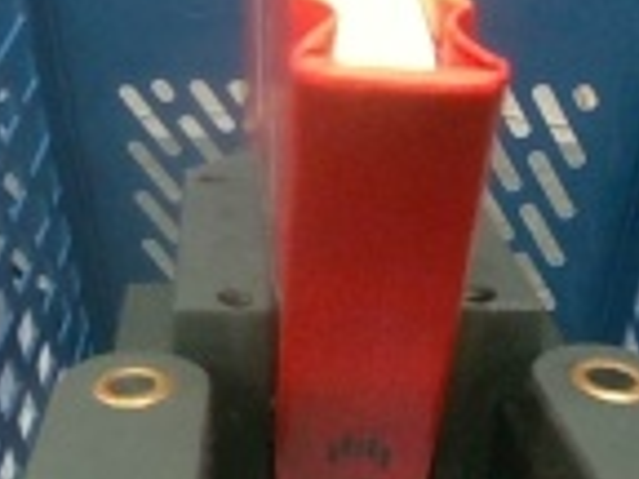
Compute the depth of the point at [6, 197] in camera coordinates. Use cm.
22.5cm

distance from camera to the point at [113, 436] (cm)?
6.6cm

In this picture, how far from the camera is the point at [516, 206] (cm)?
29.0cm

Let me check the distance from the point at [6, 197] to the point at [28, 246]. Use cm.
2.0cm

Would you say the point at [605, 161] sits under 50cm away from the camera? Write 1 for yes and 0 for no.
1

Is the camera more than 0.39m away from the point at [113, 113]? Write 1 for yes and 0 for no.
0

